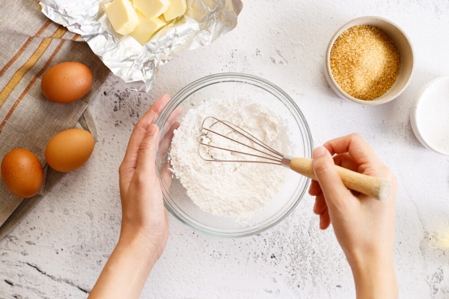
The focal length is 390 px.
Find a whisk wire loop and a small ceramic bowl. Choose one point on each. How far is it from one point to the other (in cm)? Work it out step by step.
Whisk wire loop: pixel (245, 135), depth ≈ 40.7 cm
Small ceramic bowl: pixel (402, 53), depth ≈ 41.8 cm
Offset across the image ≈ 19.4 cm
Depth offset = 41.8 − 40.7 = 1.1 cm
Distance = √(offset across the image² + depth offset²) = √(19.4² + 1.1²) = 19.4 cm
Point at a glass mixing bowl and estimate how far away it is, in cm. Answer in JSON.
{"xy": [292, 179], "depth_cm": 41.0}
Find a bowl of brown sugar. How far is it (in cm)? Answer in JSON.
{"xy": [369, 60], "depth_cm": 41.1}
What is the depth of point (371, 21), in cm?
40.8
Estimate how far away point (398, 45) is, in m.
0.421
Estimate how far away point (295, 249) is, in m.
0.428
